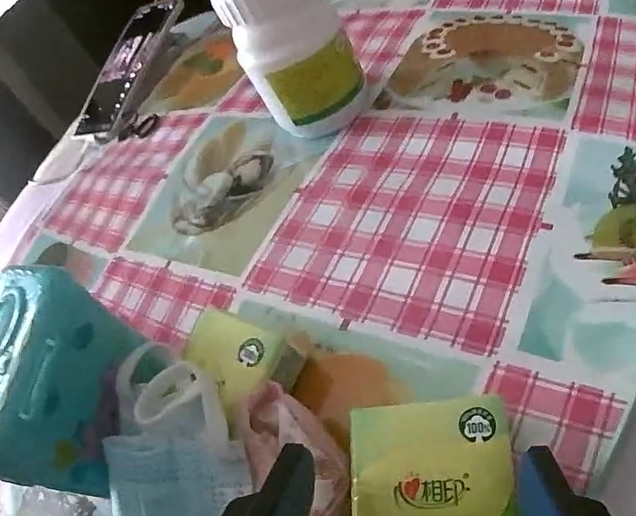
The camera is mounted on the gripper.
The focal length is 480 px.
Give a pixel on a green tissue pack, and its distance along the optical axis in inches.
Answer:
(435, 512), 4 inches
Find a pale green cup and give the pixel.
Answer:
This image doesn't seem to have a pale green cup in it.
